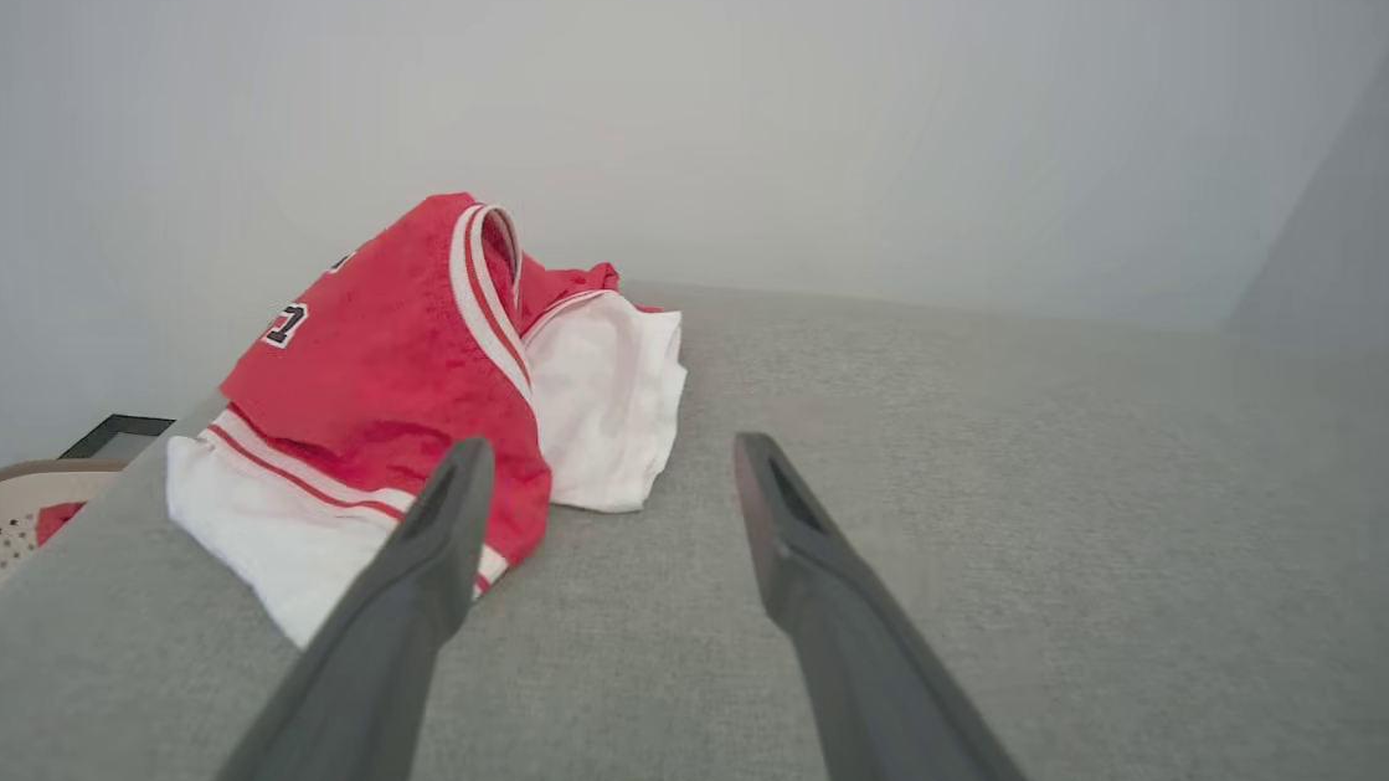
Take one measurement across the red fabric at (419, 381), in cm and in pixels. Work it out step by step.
Real size ≈ 12.4 cm
Edge pixels: (367, 489), (501, 215)
Apparent size = sqrt((501 - 367)^2 + (489 - 215)^2) = 305 px
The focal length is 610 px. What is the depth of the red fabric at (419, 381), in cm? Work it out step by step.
Distance from the camera = focal length * real size / apparent size = 610 * 12.4 / 305 = 24.8 cm
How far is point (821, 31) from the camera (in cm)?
52.3
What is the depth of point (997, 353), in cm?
34.9
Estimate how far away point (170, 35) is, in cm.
51.4
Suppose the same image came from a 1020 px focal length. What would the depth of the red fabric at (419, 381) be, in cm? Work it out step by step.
Distance from the camera = focal length * real size / apparent size = 1020 * 12.4 / 305 = 41.5 cm
